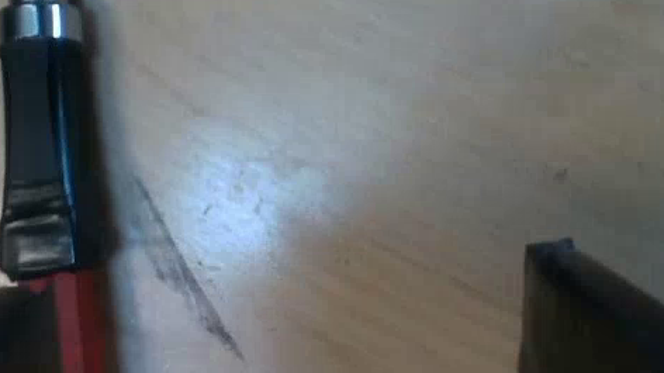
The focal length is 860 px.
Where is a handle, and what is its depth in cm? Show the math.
Pixel: (49, 230)
Edge pixels: (50, 6), (50, 273)
Size in pixels = 273 - 6 = 267 px
Physical size ≈ 8.2 cm
Depth = focal length × physical size / size in pixels = 860 × 8.2 / 267 = 26.4 cm
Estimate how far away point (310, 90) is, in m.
0.277
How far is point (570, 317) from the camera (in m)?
0.097
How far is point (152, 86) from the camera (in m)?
0.283
